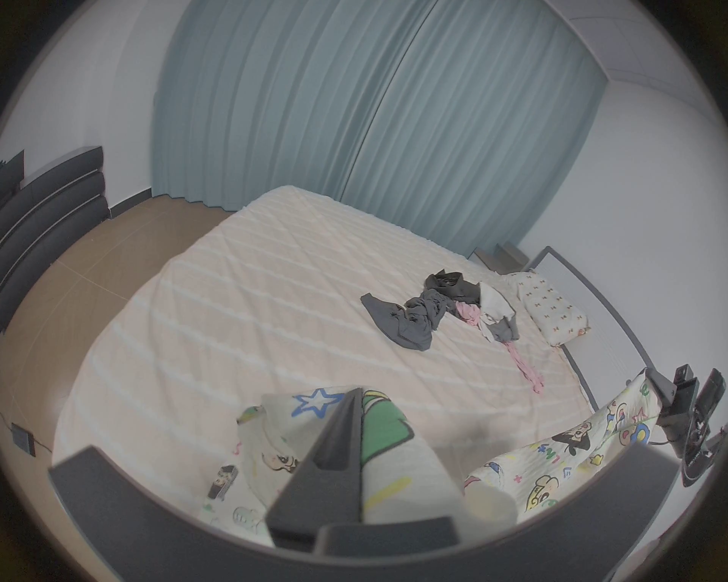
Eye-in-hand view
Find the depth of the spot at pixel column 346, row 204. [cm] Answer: I'd say 133.8 centimeters.
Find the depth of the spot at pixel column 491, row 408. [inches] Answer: 16.0 inches or so.
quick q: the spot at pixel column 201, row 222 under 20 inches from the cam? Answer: Nope
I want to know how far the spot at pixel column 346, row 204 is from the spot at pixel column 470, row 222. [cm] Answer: The distance is about 102.1 centimeters.
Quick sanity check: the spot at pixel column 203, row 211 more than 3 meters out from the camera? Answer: Nope
